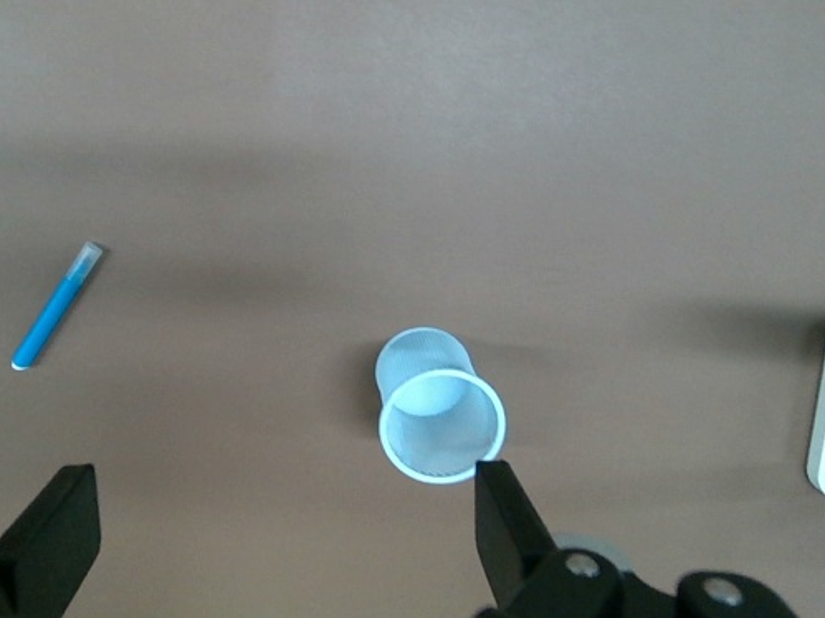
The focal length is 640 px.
Q: Estimate the distance from the fingertips to the blue marker at 88,255.
A: 41.8 cm
Q: Relative to where the hand is now, is the cup at 442,427 left or right?
A: right
Q: Find the depth of the cup at 442,427.
A: 52.8 cm
